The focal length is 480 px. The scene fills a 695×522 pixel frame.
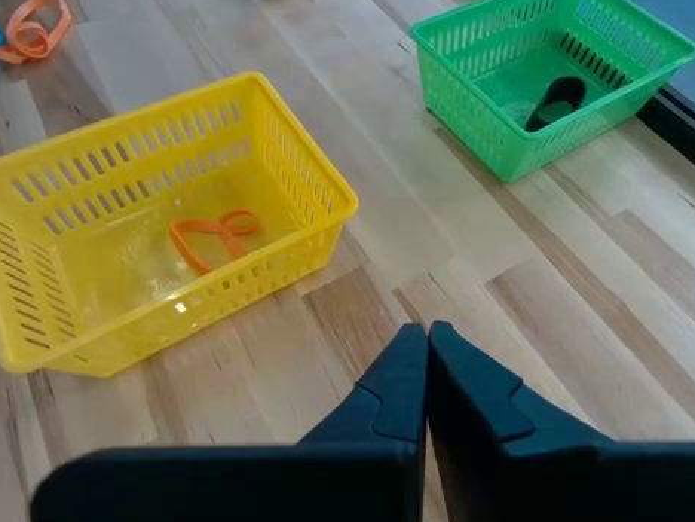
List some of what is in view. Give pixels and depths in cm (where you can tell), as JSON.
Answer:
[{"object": "green basket", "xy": [553, 75], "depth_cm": 34.9}, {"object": "yellow basket", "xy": [155, 216], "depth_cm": 28.5}, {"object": "orange band", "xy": [211, 237]}]

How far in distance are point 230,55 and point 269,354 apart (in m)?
0.238

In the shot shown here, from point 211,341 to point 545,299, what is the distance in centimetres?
17.9

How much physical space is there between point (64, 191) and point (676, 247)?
345 millimetres

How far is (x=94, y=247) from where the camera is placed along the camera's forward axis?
0.900 ft

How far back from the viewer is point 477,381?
73 millimetres

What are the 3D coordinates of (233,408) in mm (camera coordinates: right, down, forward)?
(-53, 69, 231)

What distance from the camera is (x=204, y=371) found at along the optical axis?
241 mm

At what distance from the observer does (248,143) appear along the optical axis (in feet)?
0.963

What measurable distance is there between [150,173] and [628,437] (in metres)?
0.283

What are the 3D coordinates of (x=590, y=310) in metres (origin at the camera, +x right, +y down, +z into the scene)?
(0.134, 0.027, 0.255)

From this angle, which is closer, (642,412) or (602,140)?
(642,412)

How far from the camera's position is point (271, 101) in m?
0.260

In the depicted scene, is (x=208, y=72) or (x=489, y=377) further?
(x=208, y=72)

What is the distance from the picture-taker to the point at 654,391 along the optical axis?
0.231 metres

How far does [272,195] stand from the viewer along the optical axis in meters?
0.292

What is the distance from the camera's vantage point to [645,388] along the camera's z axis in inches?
9.13

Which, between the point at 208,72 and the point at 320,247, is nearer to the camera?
the point at 320,247
